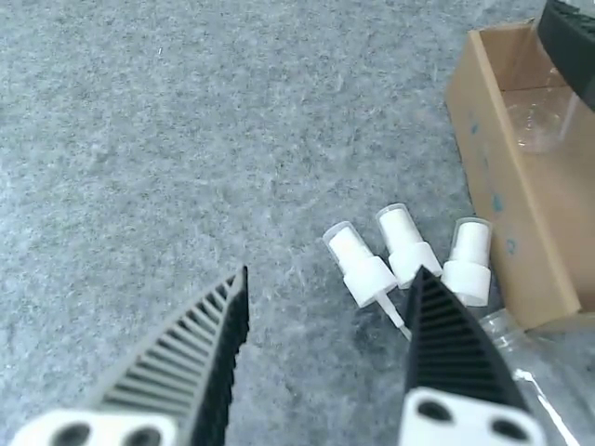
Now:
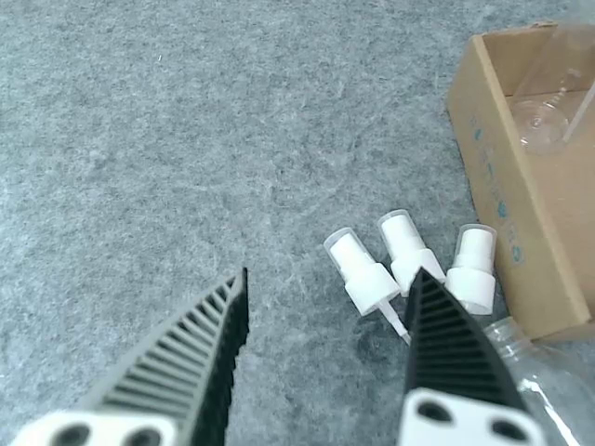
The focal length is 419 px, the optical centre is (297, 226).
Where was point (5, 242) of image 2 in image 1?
[8, 235]
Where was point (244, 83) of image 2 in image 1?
[244, 76]
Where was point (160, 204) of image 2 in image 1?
[161, 198]
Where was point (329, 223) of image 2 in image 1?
[328, 216]
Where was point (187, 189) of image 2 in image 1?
[188, 182]
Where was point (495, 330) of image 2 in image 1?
[490, 321]
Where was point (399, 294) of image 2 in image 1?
[396, 286]
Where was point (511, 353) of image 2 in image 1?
[506, 344]
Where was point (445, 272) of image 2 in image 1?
[442, 265]
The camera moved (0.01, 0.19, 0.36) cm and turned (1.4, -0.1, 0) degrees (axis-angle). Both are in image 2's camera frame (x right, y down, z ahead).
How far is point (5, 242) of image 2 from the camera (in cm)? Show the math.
Same point in image 1: (8, 235)
Lens distortion: small
Corrected for the turn = (8, 235) rotated by (-1.4, 0.1, 0) degrees = (9, 245)
Disparity in x = 9 - 5 = 4 px, too small to triangulate
Depth by eye: about 23.1 cm
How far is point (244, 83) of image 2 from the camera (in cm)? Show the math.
Same point in image 1: (244, 76)
Lens distortion: small
Corrected for the turn = (244, 76) rotated by (-1.4, 0.1, 0) degrees = (245, 87)
Disparity in y = 87 - 83 = 4 px, too small to triangulate
Depth by eye: about 27.0 cm
